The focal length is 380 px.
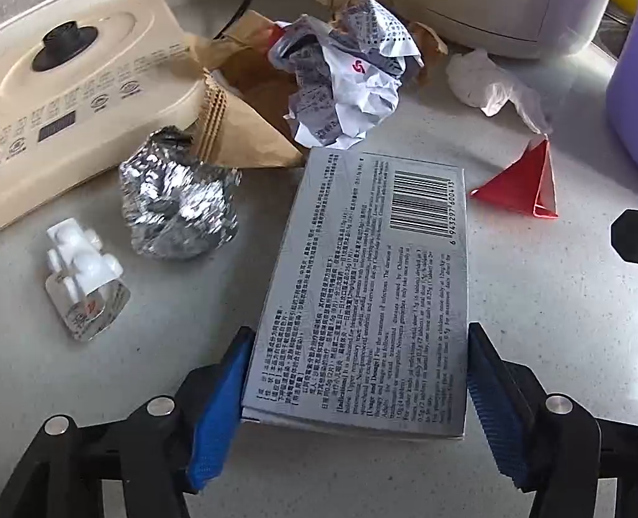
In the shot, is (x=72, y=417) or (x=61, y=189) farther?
(x=61, y=189)

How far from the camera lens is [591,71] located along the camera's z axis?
24.4cm

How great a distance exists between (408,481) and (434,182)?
0.357 ft

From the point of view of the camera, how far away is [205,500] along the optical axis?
0.10m

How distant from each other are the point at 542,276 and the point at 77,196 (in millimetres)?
221

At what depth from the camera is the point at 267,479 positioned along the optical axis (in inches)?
4.21

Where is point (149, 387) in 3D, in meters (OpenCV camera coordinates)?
(-0.061, 0.046, 0.121)

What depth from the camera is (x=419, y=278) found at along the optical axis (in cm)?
11.8

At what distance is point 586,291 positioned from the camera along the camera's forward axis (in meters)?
0.14

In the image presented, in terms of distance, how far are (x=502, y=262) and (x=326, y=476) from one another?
0.356ft

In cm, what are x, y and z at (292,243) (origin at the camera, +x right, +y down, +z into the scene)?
(-0.9, -0.5, 12.8)

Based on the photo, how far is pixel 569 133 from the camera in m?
0.19

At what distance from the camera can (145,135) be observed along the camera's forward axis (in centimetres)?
15.5

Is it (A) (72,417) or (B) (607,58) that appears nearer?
(A) (72,417)

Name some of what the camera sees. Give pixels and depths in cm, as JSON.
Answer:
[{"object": "crumpled printed wrapper", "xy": [345, 80], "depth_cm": 13.3}, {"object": "medicine box", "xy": [361, 297], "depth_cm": 11.6}, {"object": "white tissue", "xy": [488, 86], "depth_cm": 17.6}, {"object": "cream induction cooker", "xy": [66, 105], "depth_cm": 16.4}, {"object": "foil ball", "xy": [177, 204], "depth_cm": 12.5}, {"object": "red folded carton", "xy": [519, 182], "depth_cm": 14.7}]

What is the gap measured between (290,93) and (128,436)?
5.63 inches

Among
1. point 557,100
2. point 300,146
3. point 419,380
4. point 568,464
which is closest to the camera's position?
point 568,464

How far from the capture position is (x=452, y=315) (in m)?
0.11
